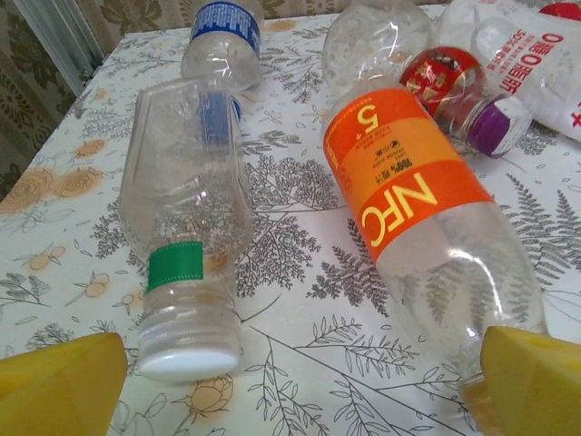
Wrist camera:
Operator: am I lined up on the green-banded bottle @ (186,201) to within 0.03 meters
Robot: No
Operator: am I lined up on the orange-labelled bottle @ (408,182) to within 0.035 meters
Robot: No
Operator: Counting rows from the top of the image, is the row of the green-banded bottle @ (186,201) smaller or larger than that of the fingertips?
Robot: Smaller
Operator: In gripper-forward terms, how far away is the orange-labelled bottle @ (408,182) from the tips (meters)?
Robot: 0.068 meters
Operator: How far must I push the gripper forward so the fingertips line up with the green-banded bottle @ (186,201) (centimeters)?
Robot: 8.4 centimeters
